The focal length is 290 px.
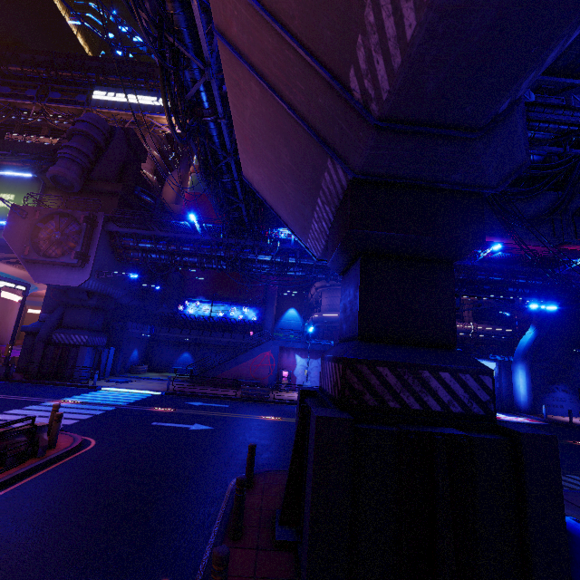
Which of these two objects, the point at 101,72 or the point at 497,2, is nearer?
the point at 497,2

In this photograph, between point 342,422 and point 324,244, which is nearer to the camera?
point 342,422

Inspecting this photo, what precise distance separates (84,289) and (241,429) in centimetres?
1842

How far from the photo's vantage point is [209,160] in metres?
15.5

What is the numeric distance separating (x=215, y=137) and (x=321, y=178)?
1037 cm

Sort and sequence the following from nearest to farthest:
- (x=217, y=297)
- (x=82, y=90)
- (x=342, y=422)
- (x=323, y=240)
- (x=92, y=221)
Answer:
(x=342, y=422) → (x=323, y=240) → (x=92, y=221) → (x=217, y=297) → (x=82, y=90)

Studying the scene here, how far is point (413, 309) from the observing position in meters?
6.27

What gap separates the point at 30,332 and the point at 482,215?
33.5m

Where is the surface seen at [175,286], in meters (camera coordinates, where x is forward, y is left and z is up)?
(40.28, 15.92, 0.44)

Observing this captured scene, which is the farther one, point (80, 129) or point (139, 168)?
point (139, 168)

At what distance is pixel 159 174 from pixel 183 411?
54.6 m

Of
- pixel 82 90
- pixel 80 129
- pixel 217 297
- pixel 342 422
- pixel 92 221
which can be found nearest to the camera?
pixel 342 422

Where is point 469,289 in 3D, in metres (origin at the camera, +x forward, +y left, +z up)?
(26.30, -16.31, 0.04)

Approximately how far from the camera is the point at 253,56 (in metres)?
6.24

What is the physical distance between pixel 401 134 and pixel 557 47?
6.47 feet

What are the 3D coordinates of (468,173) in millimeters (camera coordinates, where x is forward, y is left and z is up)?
(5746, -3528, 2307)

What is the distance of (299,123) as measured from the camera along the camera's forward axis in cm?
650

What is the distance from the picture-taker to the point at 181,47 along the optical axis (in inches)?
403

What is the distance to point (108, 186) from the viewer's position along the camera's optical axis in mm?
28828

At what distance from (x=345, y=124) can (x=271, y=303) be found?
3784 centimetres

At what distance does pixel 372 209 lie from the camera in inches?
243

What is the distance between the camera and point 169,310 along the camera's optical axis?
129 feet

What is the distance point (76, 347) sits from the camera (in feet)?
77.5
